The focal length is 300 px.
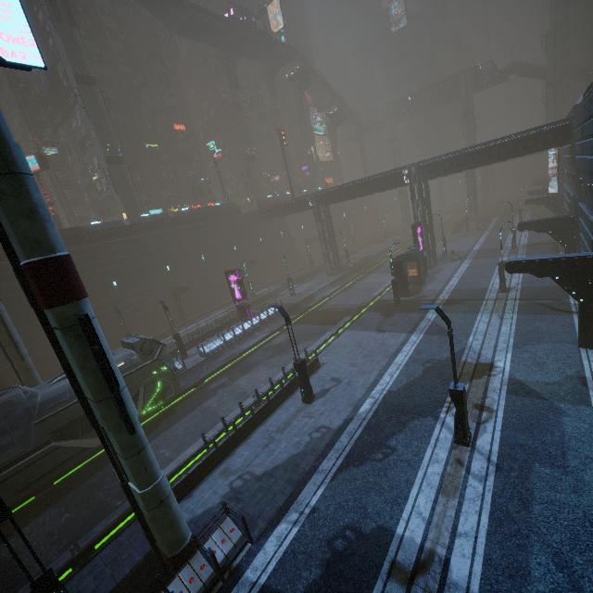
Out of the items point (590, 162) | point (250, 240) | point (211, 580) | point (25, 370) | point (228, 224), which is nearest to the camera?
point (211, 580)

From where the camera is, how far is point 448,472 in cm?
1052

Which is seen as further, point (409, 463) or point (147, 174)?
point (147, 174)

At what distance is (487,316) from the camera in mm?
20953

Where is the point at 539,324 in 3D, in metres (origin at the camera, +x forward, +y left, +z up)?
(18.30, -15.01, -1.74)

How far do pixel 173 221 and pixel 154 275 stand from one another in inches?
307

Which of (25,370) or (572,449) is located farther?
(25,370)

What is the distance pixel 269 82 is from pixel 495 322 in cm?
6187

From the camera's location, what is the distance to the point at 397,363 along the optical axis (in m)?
17.9

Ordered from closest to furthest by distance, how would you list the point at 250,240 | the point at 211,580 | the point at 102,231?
the point at 211,580
the point at 102,231
the point at 250,240

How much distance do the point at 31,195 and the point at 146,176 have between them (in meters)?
48.0

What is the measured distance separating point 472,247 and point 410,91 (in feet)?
195

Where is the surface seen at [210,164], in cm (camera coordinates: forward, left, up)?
(6228, 1800, 2773)

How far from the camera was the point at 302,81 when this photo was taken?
60562 mm

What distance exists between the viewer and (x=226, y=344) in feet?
89.7

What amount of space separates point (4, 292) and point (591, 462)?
40381 mm

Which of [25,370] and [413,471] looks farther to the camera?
[25,370]

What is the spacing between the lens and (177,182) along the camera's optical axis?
51.6 meters

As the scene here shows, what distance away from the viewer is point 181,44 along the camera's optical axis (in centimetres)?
5775

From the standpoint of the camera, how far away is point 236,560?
30.8ft

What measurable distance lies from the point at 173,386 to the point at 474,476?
58.8 ft

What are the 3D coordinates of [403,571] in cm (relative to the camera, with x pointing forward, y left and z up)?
(812, -293, -753)

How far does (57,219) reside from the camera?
1515 inches
